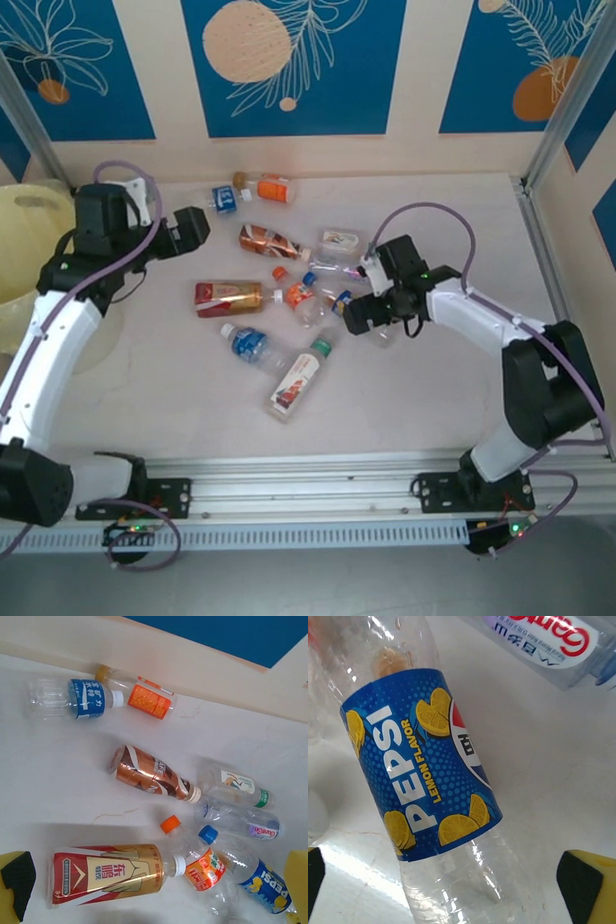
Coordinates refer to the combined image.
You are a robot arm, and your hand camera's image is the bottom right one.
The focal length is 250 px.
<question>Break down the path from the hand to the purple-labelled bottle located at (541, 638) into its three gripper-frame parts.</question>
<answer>right by 5cm, up by 7cm and forward by 6cm</answer>
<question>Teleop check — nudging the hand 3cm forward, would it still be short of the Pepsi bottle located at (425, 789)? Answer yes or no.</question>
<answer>no</answer>
